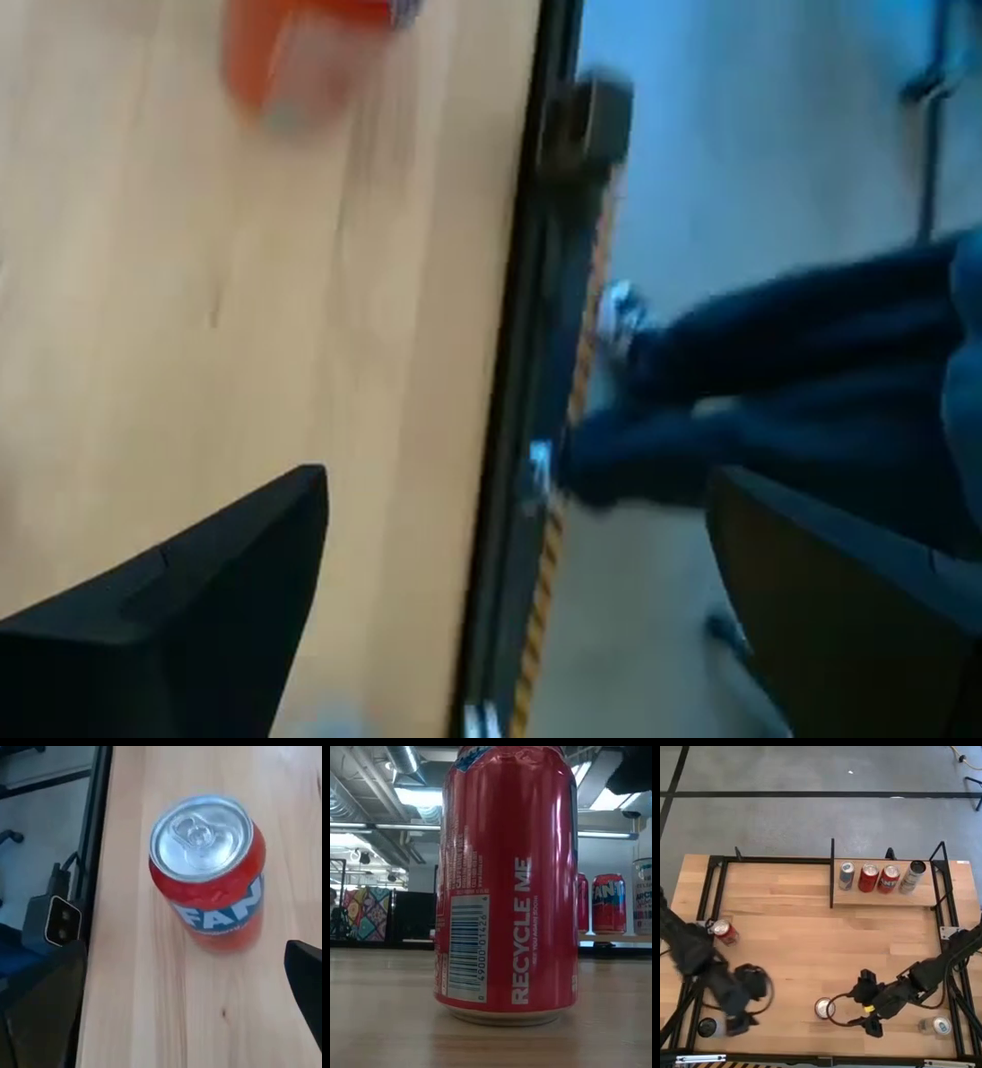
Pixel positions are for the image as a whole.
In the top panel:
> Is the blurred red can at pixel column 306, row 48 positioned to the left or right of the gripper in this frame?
left
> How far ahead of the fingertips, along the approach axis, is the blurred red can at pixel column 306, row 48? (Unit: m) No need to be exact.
0.17 metres
